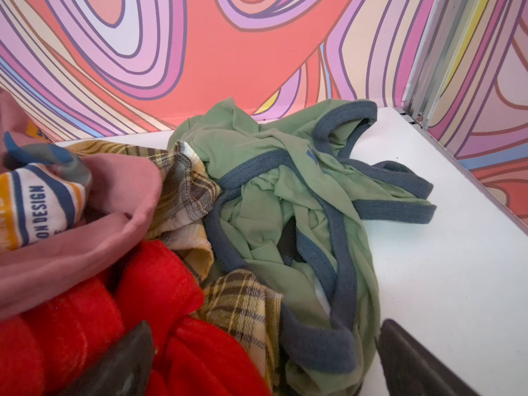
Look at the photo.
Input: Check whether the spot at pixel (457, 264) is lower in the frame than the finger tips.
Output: nope
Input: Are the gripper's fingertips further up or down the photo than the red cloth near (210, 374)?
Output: up
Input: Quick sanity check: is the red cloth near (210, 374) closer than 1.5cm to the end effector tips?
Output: nope
